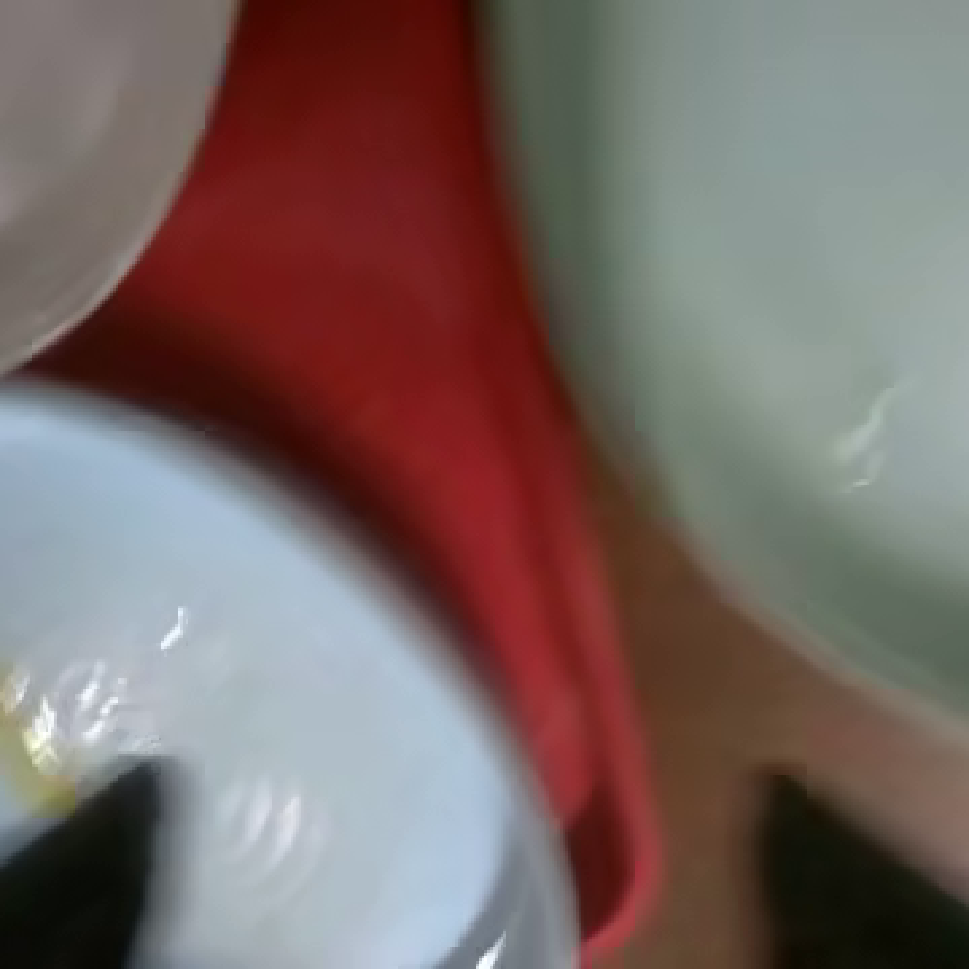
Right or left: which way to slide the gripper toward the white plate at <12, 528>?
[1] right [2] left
2

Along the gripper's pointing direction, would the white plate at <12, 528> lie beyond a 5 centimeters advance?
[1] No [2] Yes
2

